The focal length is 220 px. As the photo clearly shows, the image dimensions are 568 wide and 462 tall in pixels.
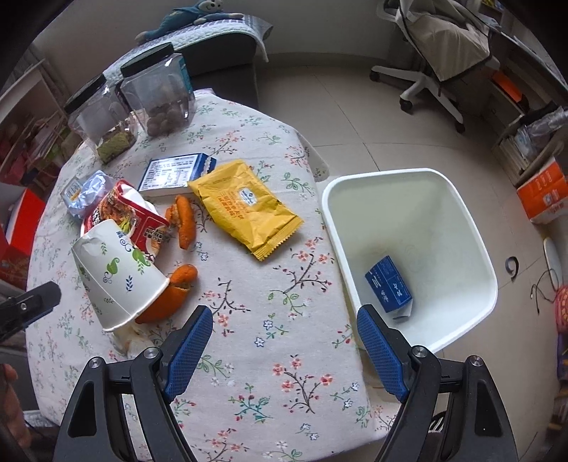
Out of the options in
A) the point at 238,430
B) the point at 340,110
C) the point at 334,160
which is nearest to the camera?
the point at 238,430

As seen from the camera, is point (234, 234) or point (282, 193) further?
point (282, 193)

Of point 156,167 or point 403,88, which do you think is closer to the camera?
point 156,167

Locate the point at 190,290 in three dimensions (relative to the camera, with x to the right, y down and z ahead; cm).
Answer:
(-9.7, 4.1, 20.7)

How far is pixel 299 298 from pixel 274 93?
0.92m

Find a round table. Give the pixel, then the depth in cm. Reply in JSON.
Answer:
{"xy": [284, 391], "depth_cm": 16.9}

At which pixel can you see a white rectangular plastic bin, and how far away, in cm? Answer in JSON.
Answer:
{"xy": [472, 227], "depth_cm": 22.6}

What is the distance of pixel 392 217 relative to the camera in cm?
34.4

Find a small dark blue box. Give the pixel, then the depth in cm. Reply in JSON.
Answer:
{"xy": [388, 288], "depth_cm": 40.8}

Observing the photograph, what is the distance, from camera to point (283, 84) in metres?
0.81

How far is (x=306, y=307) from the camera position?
0.20 metres

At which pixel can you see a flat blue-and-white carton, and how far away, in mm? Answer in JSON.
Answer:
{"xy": [177, 174], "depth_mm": 243}

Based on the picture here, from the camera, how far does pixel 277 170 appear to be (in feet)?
0.85

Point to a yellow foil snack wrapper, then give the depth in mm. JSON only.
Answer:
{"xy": [245, 206], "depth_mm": 232}

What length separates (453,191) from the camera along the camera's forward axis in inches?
9.72

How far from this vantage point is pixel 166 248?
0.736 feet

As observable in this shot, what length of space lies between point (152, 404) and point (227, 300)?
15.8 cm

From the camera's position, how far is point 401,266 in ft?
1.38

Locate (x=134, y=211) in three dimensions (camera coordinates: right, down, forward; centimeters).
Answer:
(-15.0, -3.8, 17.7)

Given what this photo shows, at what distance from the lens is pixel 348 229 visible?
35.4 centimetres

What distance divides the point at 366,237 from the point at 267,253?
0.823 ft

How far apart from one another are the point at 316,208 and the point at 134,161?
1.024ft
